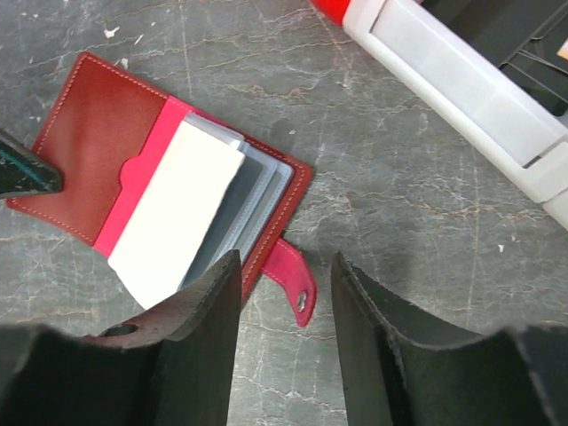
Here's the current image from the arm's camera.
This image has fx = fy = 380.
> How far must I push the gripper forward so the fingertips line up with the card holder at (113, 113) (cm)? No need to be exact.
about 11cm
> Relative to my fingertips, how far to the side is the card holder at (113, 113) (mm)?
left 105mm
